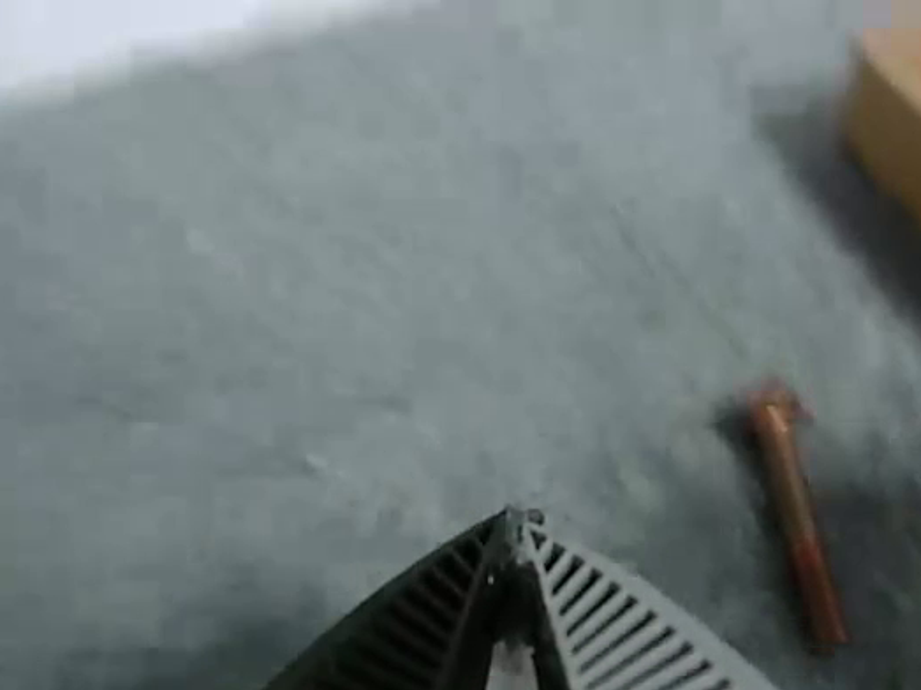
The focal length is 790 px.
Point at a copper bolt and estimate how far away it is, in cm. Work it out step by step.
Location: (773, 405)
Edges: (769, 388), (838, 645)
Span in the image = sqrt((838 - 769)^2 + (645 - 388)^2) = 266 px
True span ≈ 8.1 cm
Distance = focal length * true span / span in the image = 790 * 8.1 / 266 = 24.1 cm
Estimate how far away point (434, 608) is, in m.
0.110
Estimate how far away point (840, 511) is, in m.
0.232
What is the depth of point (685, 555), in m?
0.229
